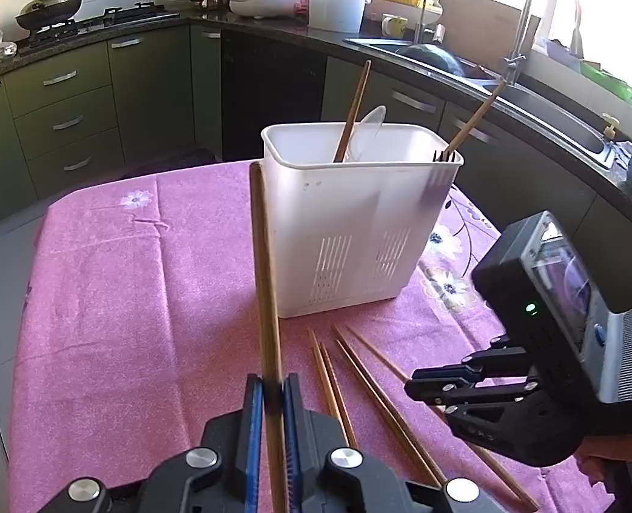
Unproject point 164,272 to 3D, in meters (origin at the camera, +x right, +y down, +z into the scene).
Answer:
(-0.151, 0.015, 0.351)

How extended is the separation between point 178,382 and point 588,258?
818mm

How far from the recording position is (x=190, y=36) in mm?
1471

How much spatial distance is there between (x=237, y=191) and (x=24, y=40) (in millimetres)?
1781

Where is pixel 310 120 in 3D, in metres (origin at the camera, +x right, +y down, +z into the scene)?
(-0.009, -0.456, 1.190)

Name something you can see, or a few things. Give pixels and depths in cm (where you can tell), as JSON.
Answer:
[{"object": "pink flowered tablecloth", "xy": [128, 286], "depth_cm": 33.2}, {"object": "sink tap", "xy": [524, 28], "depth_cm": 86.4}, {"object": "lidded wok", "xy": [50, 8]}]

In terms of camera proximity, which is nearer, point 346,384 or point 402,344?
point 346,384

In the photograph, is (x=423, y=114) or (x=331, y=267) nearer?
(x=331, y=267)

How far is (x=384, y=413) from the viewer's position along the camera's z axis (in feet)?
0.900

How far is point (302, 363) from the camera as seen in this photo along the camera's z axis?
30.0 cm

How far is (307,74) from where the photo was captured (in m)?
1.098

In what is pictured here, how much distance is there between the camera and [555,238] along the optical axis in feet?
0.581

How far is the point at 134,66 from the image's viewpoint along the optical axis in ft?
4.545

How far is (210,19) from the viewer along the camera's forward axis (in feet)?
4.375

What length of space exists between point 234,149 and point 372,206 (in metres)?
1.508

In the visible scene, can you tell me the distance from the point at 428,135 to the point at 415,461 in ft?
0.857

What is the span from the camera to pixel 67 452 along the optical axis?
0.672 feet

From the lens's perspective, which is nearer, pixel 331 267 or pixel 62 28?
pixel 331 267
